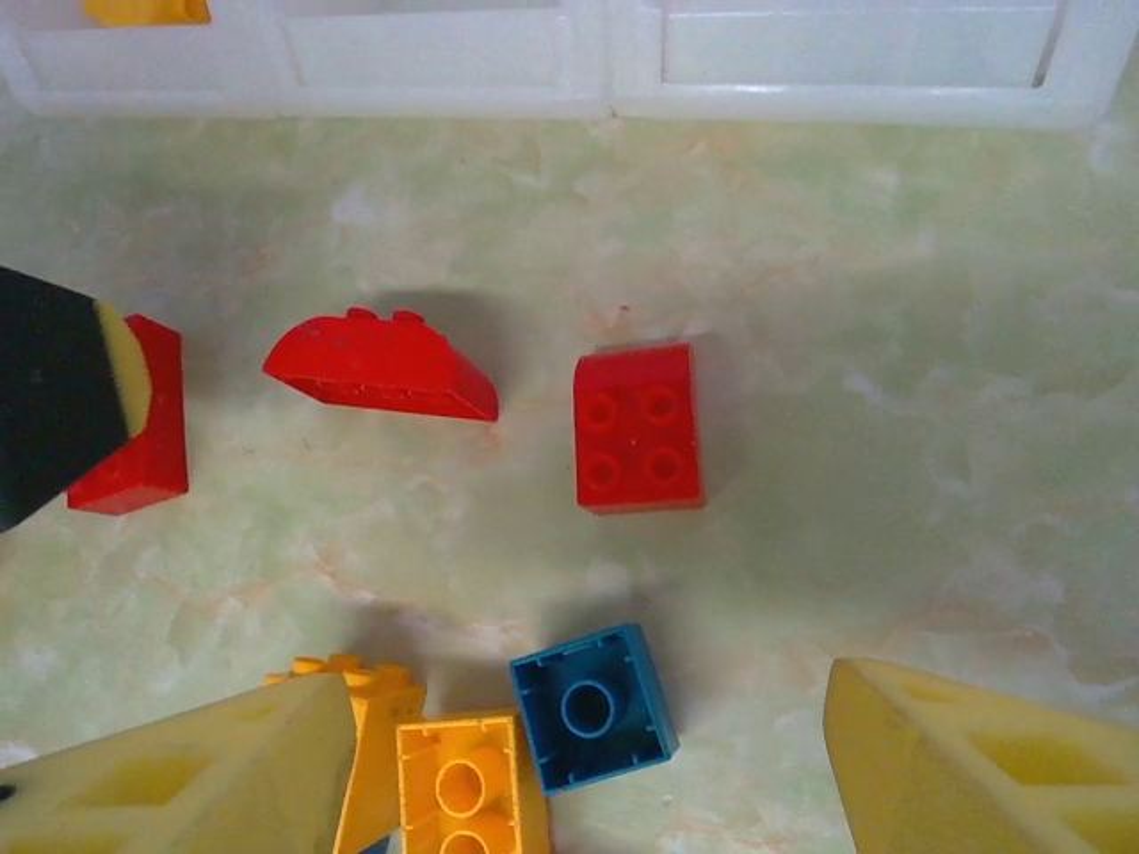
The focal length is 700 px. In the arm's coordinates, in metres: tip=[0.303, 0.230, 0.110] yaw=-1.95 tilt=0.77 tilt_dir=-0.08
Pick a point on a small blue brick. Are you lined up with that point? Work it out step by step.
Small blue brick: at (591, 703)
Going straight down, the gripper lands at: (690, 667)
Error right in the picture ≈ -0.024 m
Error up in the picture ≈ -0.008 m
Picture right, in the arm's axes = (cos(yaw), sin(yaw)) = (cos(-1.95), sin(-1.95)) = (-0.370, -0.929)
Picture up, in the arm's axes = (-sin(yaw), cos(yaw)) = (0.929, -0.370)
Move = error right × picture right + error up × picture up = -0.024 × (-0.370, -0.929) + (-0.008) × (0.929, -0.370) = (0.001, 0.025) m
New position = tip + move = (0.303, 0.230) + (0.001, 0.025) = (0.304, 0.255) m
Distance to move = √(0.001² + 0.025²) = 0.025 m
Lined up (within 0.02 m)? 0.025 ≥ 0.02, so no
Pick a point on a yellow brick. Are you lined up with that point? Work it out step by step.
Yellow brick: at (467, 783)
Going straight down, the gripper lands at: (690, 667)
Error right in the picture ≈ -0.055 m
Error up in the picture ≈ -0.027 m
Picture right, in the arm's axes = (cos(yaw), sin(yaw)) = (cos(-1.95), sin(-1.95)) = (-0.370, -0.929)
Picture up, in the arm's axes = (-sin(yaw), cos(yaw)) = (0.929, -0.370)
Move = error right × picture right + error up × picture up = -0.055 × (-0.370, -0.929) + (-0.027) × (0.929, -0.370) = (-0.005, 0.061) m
New position = tip + move = (0.303, 0.230) + (-0.005, 0.061) = (0.298, 0.291) m
Distance to move = √((-0.005)² + 0.061²) = 0.061 m
Lined up (within 0.02 m)? 0.061 ≥ 0.02, so no
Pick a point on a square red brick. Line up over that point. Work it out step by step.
Square red brick: at (639, 429)
Going straight down, the gripper lands at: (690, 667)
Error right in the picture ≈ -0.007 m
Error up in the picture ≈ 0.060 m
Picture right, in the arm's axes = (cos(yaw), sin(yaw)) = (cos(-1.95), sin(-1.95)) = (-0.370, -0.929)
Picture up, in the arm's axes = (-sin(yaw), cos(yaw)) = (0.929, -0.370)
Move = error right × picture right + error up × picture up = -0.007 × (-0.370, -0.929) + 0.060 × (0.929, -0.370) = (0.058, -0.016) m
New position = tip + move = (0.303, 0.230) + (0.058, -0.016) = (0.361, 0.214) m
Distance to move = √(0.058² + (-0.016)²) = 0.060 m
Lined up to begin with (within 0.02 m)? 0.060 ≥ 0.02, so no
